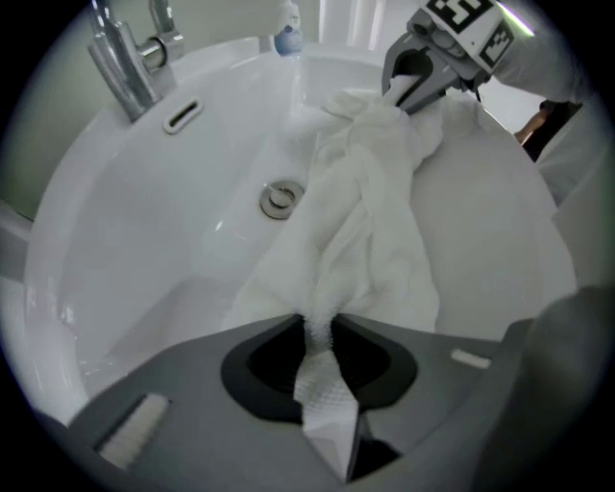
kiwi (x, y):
Not in frame
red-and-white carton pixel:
Red-and-white carton not visible
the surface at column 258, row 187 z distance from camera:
7.3 inches
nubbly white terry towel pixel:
column 370, row 221
